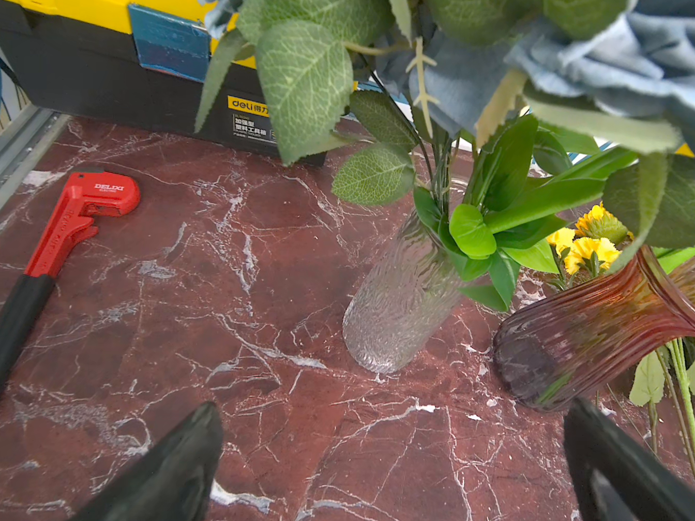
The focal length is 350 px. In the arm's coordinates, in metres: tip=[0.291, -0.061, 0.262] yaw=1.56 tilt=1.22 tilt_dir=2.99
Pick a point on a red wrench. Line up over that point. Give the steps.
Red wrench: pixel (95, 193)
Where the gripper would land: (275, 497)
Gap right in the image ≈ -0.221 m
Gap up in the image ≈ 0.216 m
Image right, in the arm's axes = (cos(yaw), sin(yaw)) = (cos(1.56), sin(1.56)) = (0.011, 1.000)
Image up, in the arm's axes = (-sin(yaw), cos(yaw)) = (-1.000, 0.011)
Move = gap right · image right + gap up · image up = -0.221 · (0.011, 1.000) + 0.216 · (-1.000, 0.011) = (-0.218, -0.219) m
Target = tip + move = (0.291, -0.061) + (-0.218, -0.219) = (0.073, -0.280) m
Distance to move = √((-0.218)² + (-0.219)²) = 0.309 m
Already lined up (within 0.02 m)? 0.309 ≥ 0.02, so no
